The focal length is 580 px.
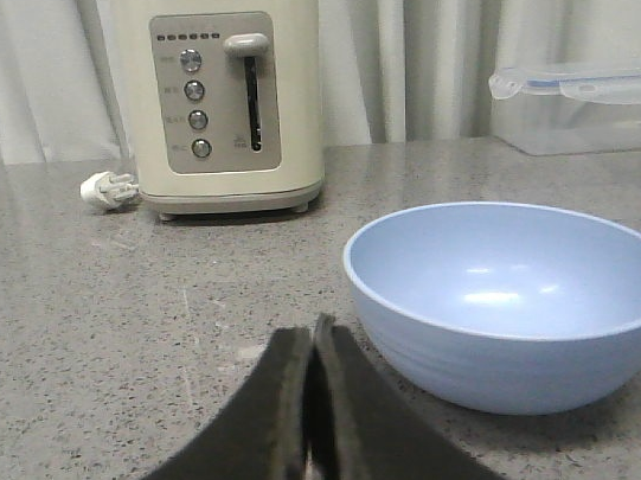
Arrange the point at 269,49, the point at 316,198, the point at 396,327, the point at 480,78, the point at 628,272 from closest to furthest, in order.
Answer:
the point at 396,327 → the point at 628,272 → the point at 269,49 → the point at 316,198 → the point at 480,78

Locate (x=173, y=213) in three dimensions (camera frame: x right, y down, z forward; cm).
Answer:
(-11.3, -2.0, 44.5)

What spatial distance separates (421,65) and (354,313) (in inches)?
17.64

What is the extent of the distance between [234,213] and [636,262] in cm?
30.3

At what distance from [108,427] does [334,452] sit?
0.19 m

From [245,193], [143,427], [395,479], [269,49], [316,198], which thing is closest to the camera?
[395,479]

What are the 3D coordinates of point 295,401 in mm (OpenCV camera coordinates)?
(-4, 24, 88)

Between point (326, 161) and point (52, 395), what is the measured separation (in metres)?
0.41

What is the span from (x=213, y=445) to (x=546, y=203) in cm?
44.7

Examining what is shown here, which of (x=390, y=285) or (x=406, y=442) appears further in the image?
(x=390, y=285)

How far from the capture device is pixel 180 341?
29.9 cm

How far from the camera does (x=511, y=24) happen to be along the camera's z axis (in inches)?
26.19

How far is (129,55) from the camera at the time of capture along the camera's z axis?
0.40m

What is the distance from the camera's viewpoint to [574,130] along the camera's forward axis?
58.7 cm

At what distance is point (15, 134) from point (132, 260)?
14.49 inches

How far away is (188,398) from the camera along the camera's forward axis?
0.26 metres

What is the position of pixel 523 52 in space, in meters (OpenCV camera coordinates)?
(0.234, -0.217, 0.677)

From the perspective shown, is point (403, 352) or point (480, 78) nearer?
point (403, 352)

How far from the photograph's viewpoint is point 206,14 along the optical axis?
0.39 meters

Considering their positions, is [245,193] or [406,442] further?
[245,193]

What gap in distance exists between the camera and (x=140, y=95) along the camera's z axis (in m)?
0.41

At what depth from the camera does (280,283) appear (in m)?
0.36

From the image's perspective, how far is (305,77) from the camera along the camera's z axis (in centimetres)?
41.9
